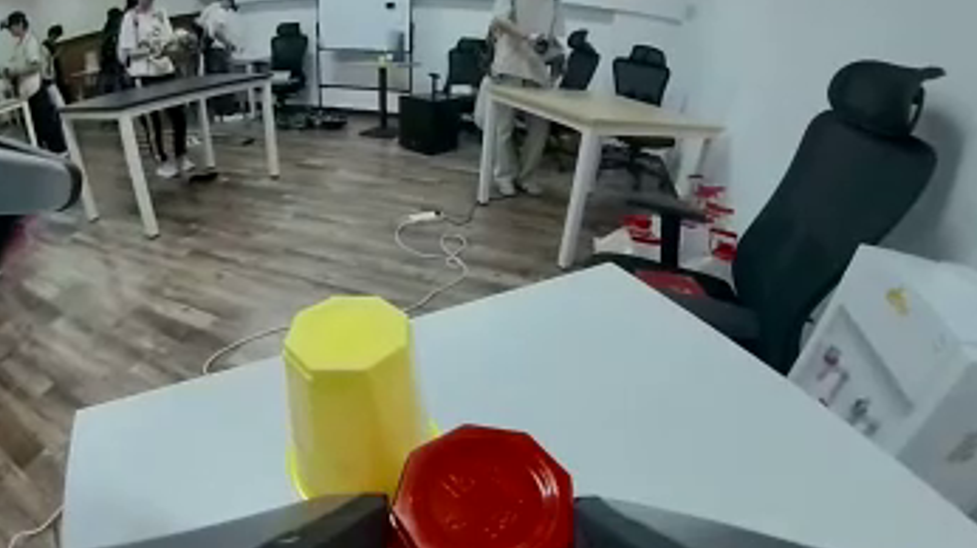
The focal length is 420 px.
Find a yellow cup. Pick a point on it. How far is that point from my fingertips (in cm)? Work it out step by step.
Where the fingertips would meet: at (458, 488), depth ~ 10.7 cm
Yellow cup: at (354, 396), depth ~ 13.7 cm
Ahead = object depth - fingertip depth = 13.7 - 10.7 = 3.0 cm
Right of the fingertips ~ -3.6 cm
Down from the fingertips ~ -1.7 cm
Total distance = sqrt(ahead**2 + right**2 + down**2) = sqrt(3.0**2 + (-3.6)**2 + (-1.7)**2) = 5.0 cm
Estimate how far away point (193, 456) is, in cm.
26.1
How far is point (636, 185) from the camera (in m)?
3.45
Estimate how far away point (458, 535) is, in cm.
9.2
